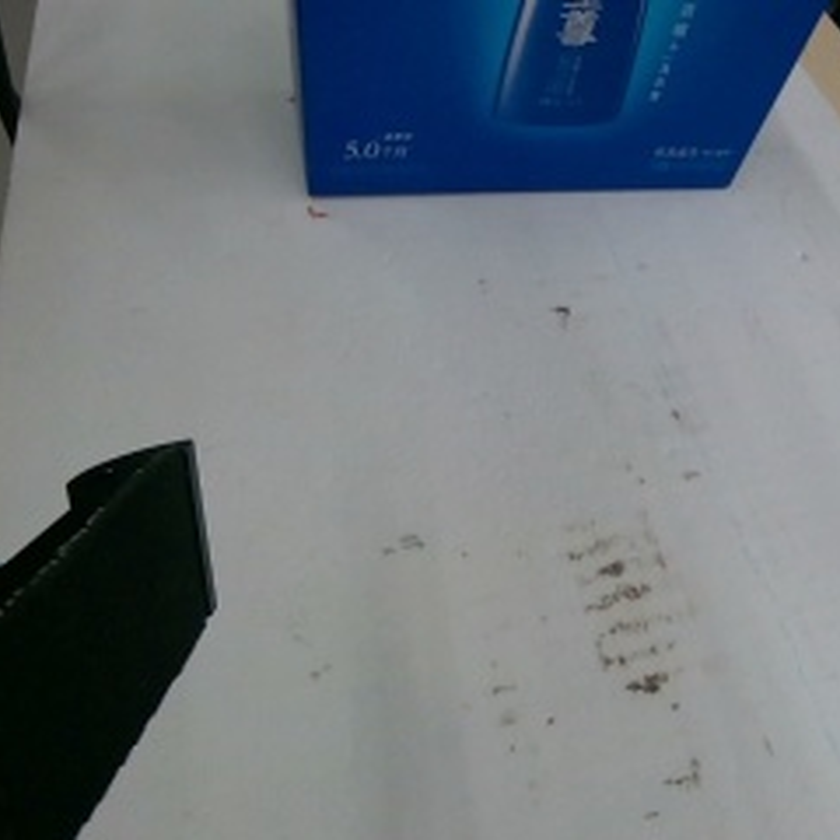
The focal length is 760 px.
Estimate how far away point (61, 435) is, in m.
0.30
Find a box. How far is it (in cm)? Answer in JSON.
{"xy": [467, 96], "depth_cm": 36.4}
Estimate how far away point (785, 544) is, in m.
0.32
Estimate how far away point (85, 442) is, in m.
0.30
